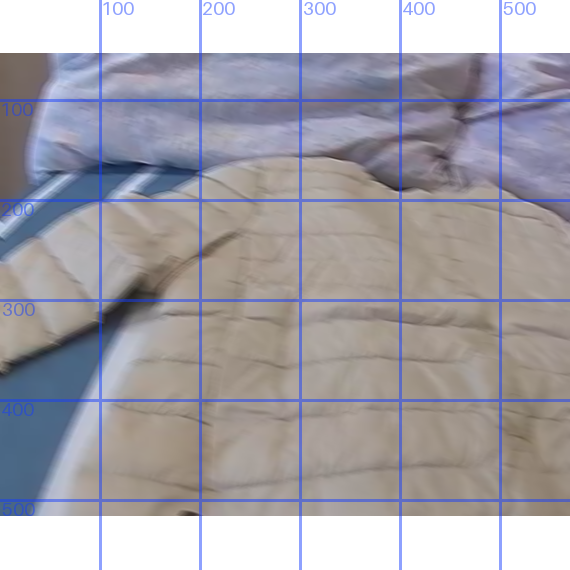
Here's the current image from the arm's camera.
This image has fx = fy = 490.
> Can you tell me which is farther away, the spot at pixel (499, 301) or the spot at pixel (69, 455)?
the spot at pixel (499, 301)
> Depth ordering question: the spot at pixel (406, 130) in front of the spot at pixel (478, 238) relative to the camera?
no
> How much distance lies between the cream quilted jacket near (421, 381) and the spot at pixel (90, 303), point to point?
0.267 meters
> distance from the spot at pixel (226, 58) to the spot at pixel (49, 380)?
0.489 meters
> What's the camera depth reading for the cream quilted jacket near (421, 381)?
0.301 meters
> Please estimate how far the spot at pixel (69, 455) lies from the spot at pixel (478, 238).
0.461 meters
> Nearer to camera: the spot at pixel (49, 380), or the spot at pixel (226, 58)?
the spot at pixel (49, 380)
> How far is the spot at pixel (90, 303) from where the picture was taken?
0.377 meters
